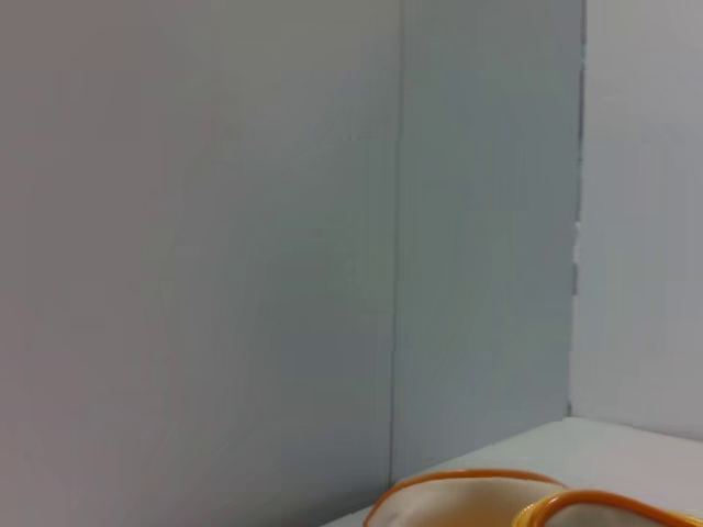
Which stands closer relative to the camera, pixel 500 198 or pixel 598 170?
pixel 500 198

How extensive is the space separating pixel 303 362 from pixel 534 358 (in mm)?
411

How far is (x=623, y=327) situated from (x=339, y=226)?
50.5 cm

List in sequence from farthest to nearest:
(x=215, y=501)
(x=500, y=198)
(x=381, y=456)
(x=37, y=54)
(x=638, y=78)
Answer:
(x=638, y=78) → (x=500, y=198) → (x=381, y=456) → (x=215, y=501) → (x=37, y=54)

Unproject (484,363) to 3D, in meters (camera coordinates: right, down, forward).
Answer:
(0.161, 0.112, 0.767)

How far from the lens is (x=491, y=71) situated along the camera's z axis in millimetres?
757

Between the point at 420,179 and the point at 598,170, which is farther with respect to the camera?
the point at 598,170

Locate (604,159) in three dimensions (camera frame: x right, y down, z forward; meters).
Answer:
(0.352, -0.145, 0.912)

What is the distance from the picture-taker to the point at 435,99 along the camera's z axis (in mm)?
680

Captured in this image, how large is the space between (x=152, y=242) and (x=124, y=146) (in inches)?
2.52

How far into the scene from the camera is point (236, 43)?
19.49 inches

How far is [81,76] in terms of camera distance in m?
0.410

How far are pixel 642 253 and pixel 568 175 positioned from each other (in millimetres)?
140

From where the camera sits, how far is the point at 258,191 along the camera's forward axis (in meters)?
0.514

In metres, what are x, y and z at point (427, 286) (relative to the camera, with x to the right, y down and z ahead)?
(0.085, 0.020, 0.682)

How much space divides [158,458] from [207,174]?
0.200 meters

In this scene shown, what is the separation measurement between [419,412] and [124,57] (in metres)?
0.432

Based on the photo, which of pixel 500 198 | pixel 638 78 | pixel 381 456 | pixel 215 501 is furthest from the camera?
pixel 638 78

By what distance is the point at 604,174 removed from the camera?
913 millimetres

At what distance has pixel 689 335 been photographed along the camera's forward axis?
848 mm

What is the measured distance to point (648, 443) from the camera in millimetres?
815

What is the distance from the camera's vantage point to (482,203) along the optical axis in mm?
754

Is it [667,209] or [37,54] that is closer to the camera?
[37,54]
